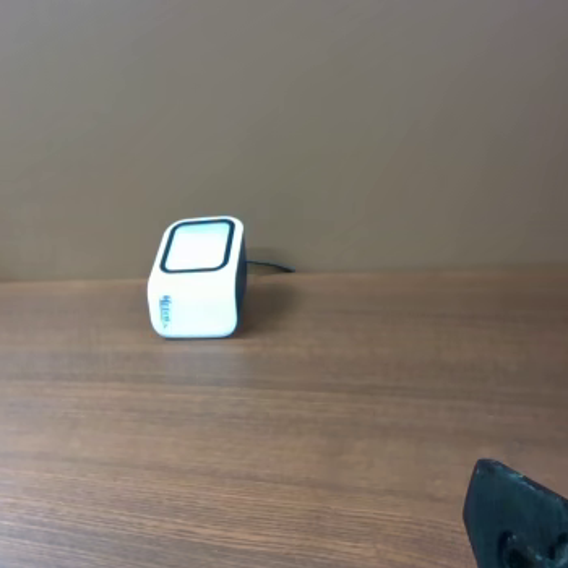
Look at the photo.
Locate a white barcode scanner and estimate the distance from the camera (cm).
(198, 278), 51.3 cm
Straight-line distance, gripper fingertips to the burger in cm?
No burger in view, so I can't say.
